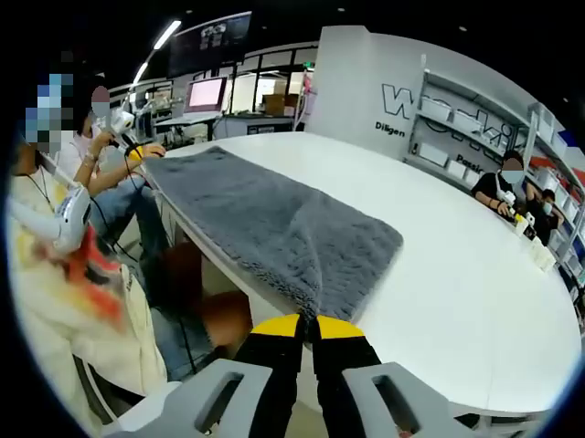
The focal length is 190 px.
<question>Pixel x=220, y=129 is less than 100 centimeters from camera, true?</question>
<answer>No.</answer>
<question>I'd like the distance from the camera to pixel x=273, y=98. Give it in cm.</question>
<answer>304.7 centimeters.</answer>
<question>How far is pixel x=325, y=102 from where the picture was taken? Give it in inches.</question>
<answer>100.6 inches.</answer>
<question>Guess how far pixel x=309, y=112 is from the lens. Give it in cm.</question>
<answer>267.2 centimeters.</answer>
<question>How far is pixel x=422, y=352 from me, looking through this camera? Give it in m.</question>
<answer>0.162 meters.</answer>
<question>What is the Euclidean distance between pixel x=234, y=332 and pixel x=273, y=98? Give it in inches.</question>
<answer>150.1 inches.</answer>
